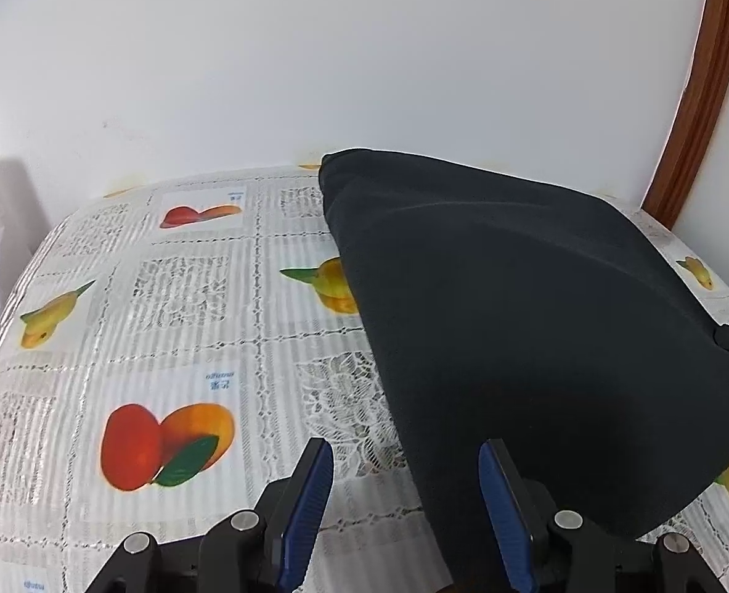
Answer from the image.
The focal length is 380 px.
When you look at this picture and think about how far things are from the camera, which would you say is nearer, the spot at pixel (558, 587) or the spot at pixel (632, 137)?

spot at pixel (558, 587)

is the spot at pixel (294, 510) more distant from the lens than the desk at pixel (178, 355)

no

What's the spatial distance between the spot at pixel (699, 453) and the spot at pixel (246, 172) in cm? Round it. Leave out the unit.

48

